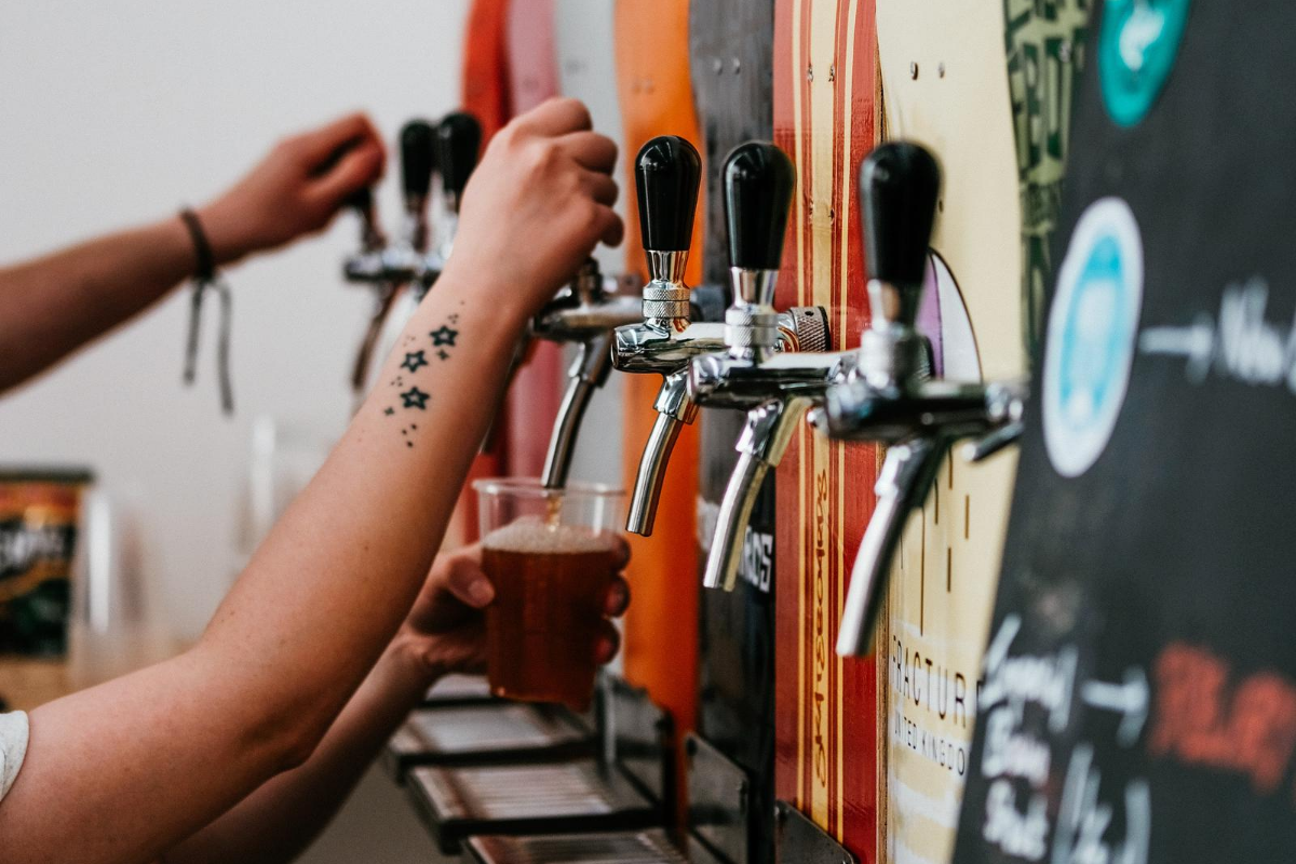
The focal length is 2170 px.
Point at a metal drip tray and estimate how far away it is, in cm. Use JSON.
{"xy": [527, 800], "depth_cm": 141.0}
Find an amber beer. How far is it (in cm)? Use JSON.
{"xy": [547, 585], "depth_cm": 127.8}
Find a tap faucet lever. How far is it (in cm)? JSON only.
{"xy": [905, 378], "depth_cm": 84.3}
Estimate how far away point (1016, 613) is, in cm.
95.1
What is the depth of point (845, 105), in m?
1.10
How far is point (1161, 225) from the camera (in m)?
0.86
